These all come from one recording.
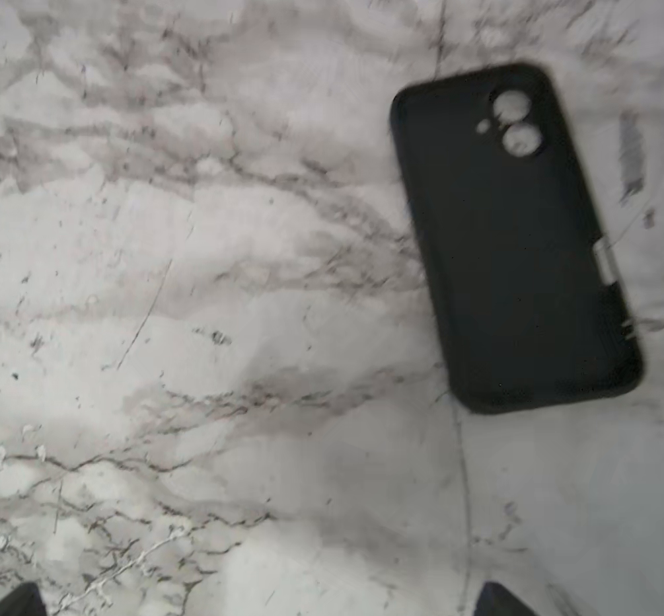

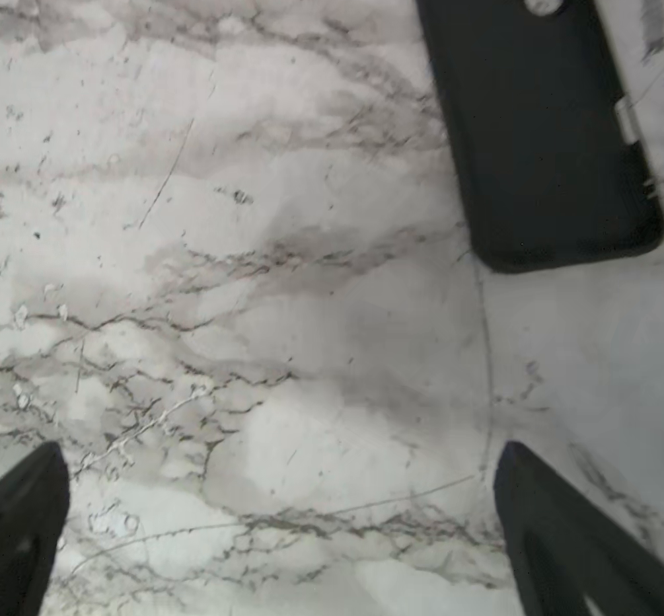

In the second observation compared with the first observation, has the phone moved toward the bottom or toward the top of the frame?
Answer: toward the top
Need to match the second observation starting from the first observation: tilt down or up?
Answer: down
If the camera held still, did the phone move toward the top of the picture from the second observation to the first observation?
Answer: no
